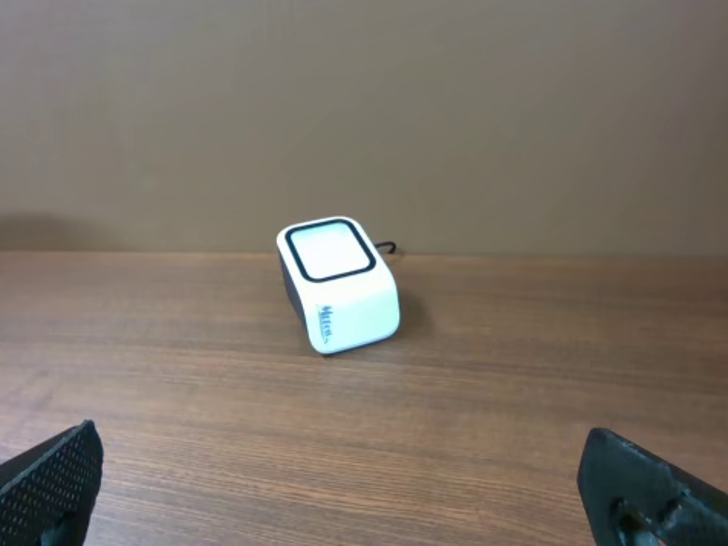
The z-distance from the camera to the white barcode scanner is 44.5 cm.
